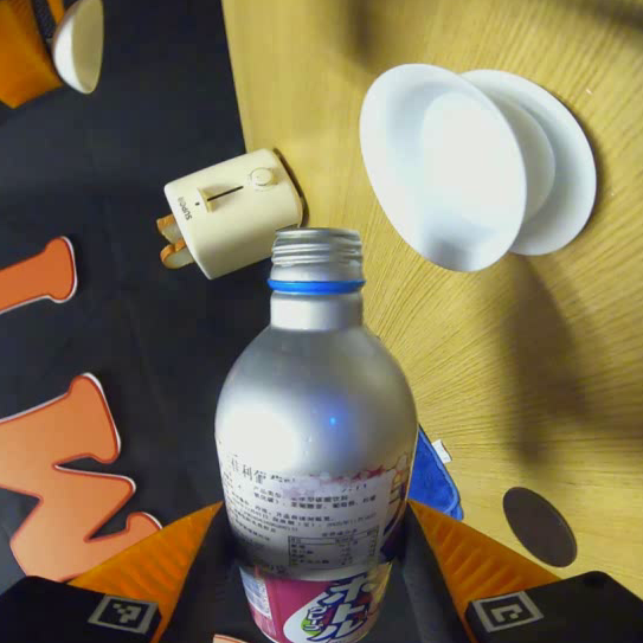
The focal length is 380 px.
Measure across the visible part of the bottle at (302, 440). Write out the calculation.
True span ≈ 5.3 cm
Endpoints: (217, 440), (416, 440)
Apparent span = 416 − 217 = 199 px
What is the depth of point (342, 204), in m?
0.30
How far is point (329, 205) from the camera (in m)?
0.32
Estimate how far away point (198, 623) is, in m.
0.07
